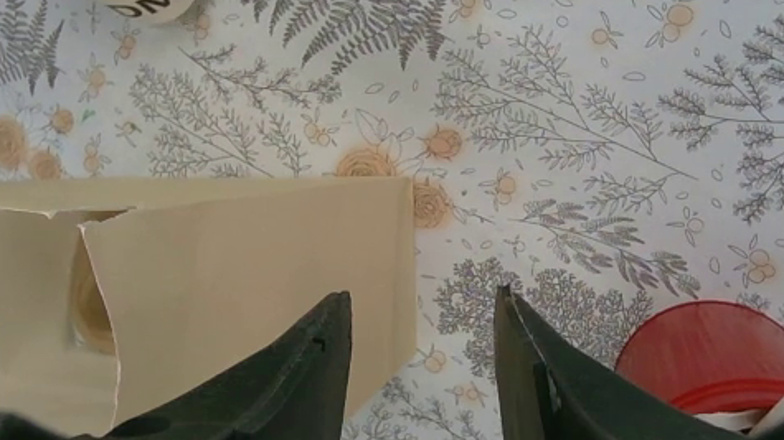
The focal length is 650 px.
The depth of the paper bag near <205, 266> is 0.180 meters.
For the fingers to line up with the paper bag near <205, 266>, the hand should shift 0.061 meters to the left.
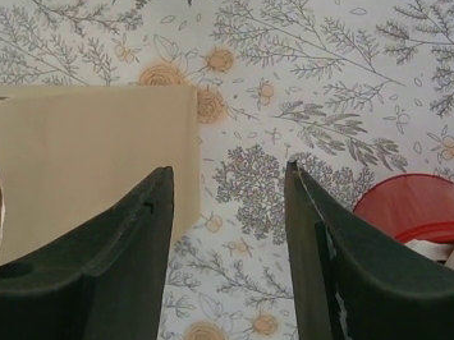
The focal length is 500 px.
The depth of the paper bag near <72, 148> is 0.195 meters.
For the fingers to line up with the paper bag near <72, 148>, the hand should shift 0.061 meters to the left.
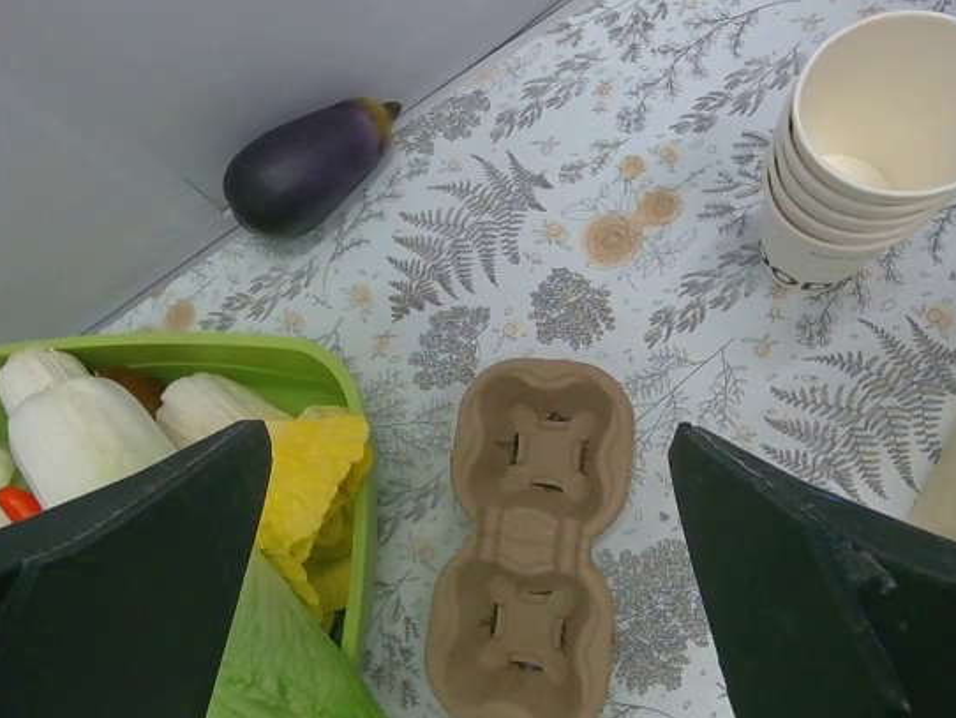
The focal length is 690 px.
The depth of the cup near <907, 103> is 0.327 meters.
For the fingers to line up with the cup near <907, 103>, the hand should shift 0.206 meters to the right.
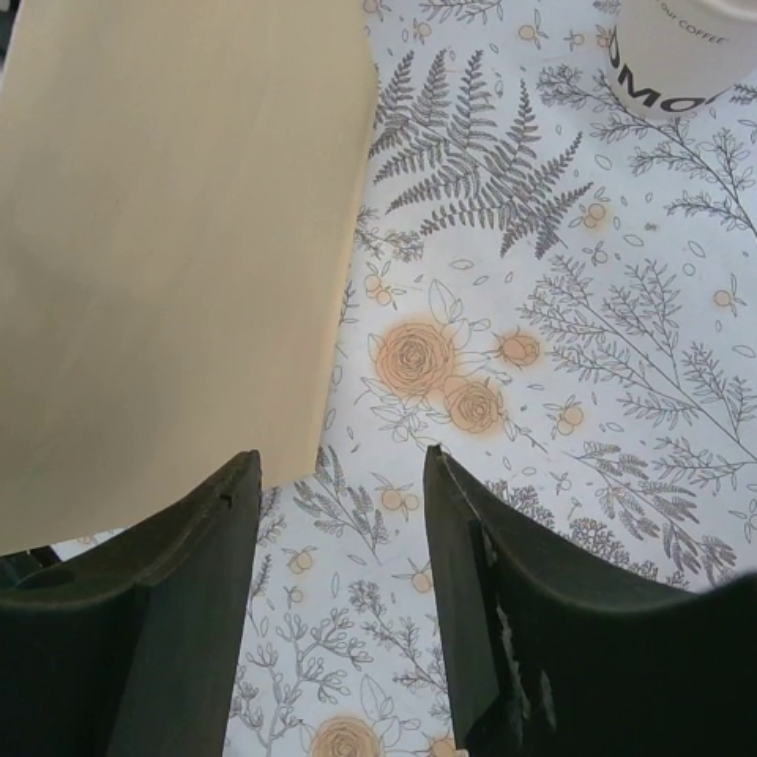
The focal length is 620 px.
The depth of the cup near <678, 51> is 0.257 meters.
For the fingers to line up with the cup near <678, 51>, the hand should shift 0.140 meters to the right.
